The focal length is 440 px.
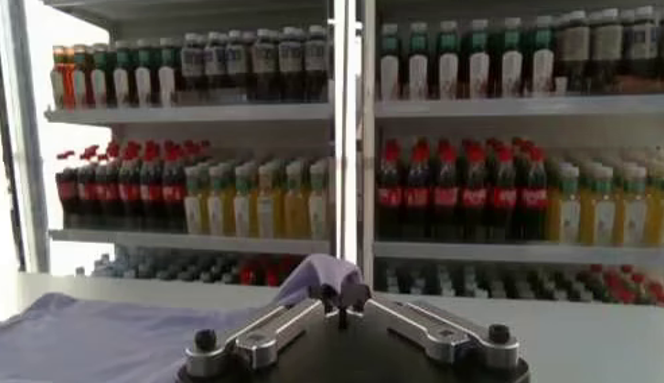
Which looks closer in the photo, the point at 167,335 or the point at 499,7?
the point at 167,335

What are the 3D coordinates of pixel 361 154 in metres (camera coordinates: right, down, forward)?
(0.070, -0.088, 1.054)

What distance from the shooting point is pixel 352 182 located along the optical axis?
1.042 metres

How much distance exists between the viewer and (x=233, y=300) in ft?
2.061

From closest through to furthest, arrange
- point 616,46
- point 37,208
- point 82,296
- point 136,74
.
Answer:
point 82,296, point 616,46, point 136,74, point 37,208

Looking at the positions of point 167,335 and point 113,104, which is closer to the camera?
point 167,335

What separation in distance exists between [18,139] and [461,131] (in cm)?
191.8

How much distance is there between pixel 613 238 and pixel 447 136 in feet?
1.758

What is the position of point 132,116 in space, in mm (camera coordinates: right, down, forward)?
(-569, -213, 1247)

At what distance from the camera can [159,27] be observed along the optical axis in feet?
4.884

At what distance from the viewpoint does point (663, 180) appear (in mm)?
1015

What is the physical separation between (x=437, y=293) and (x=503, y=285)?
0.624ft

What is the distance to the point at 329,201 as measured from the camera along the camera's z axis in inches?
46.45

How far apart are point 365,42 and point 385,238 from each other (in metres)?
0.498

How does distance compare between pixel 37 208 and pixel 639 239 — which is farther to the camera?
pixel 37 208

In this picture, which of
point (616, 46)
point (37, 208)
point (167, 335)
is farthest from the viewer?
point (37, 208)

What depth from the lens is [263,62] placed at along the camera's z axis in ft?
3.925

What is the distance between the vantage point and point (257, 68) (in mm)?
1201

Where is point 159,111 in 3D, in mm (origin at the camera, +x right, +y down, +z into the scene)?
(-481, -223, 1221)

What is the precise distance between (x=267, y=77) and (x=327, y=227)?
439 mm

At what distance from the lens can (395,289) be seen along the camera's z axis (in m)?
1.219

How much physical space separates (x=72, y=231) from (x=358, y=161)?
90.9 centimetres

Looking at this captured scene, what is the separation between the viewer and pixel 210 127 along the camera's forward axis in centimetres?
153.8
